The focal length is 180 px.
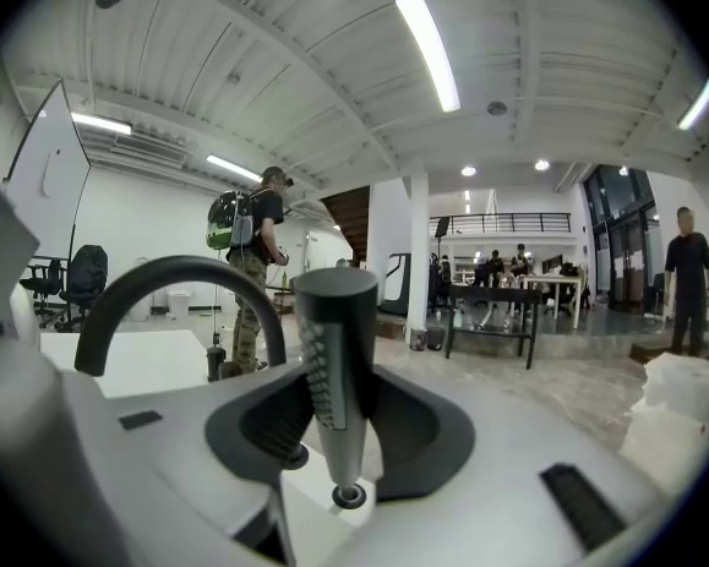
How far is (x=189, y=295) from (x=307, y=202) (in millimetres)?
3373

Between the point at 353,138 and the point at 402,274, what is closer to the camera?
the point at 353,138

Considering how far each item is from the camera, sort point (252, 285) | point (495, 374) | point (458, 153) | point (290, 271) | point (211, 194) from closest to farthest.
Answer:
1. point (252, 285)
2. point (495, 374)
3. point (458, 153)
4. point (211, 194)
5. point (290, 271)

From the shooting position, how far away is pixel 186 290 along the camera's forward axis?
2.867 m

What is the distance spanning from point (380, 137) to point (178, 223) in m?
3.919

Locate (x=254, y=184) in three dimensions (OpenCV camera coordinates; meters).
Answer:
(-2.288, -2.260, 3.547)

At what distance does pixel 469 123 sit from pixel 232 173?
4281mm

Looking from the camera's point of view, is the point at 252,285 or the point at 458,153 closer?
the point at 252,285

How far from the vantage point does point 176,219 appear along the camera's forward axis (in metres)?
2.560

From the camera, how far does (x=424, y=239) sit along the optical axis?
2.420 m

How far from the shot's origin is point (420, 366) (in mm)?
1803

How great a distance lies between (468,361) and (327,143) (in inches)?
137.36

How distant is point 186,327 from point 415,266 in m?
3.435

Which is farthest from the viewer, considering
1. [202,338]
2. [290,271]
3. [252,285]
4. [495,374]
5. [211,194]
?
[290,271]

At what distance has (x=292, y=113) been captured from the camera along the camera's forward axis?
1.719m

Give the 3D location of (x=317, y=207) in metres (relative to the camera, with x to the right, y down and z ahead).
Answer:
(-0.975, -2.031, 4.636)

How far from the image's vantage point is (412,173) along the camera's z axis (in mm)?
2557

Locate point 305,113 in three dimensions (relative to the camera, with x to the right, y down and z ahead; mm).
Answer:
(-593, -2130, 1739)

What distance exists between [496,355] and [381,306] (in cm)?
191.1

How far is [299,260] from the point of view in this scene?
4970 millimetres

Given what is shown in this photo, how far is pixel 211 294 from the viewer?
3.305 meters

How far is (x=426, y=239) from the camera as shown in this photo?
7.942 ft

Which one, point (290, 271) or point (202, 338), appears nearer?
point (202, 338)
